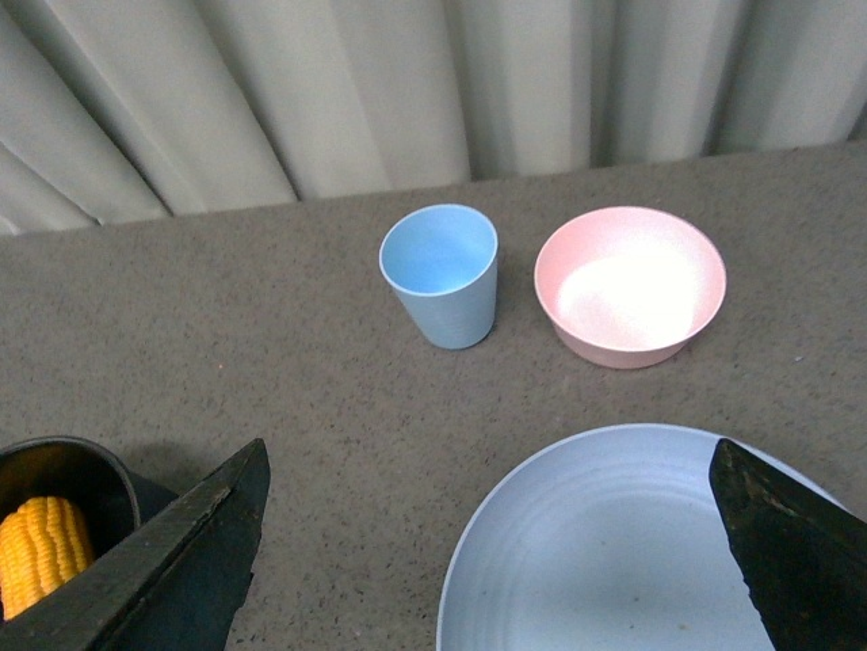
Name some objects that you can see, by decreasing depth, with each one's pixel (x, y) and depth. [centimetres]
pink bowl: [623, 286]; 39.6 cm
light blue cup: [440, 261]; 38.7 cm
black pot: [7, 483]; 32.7 cm
yellow corn cob: [44, 544]; 31.6 cm
white plate: [612, 537]; 29.3 cm

